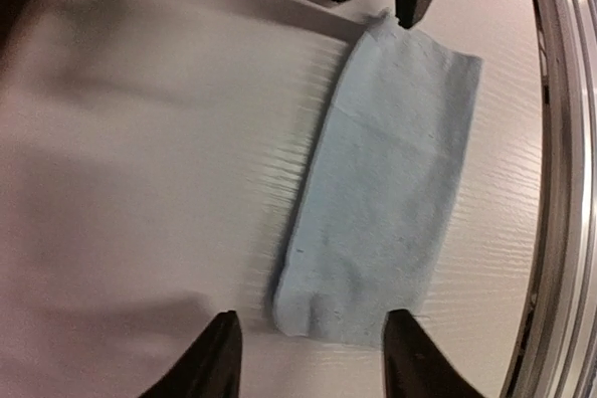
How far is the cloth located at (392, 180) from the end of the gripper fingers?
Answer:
About 7.0 centimeters.
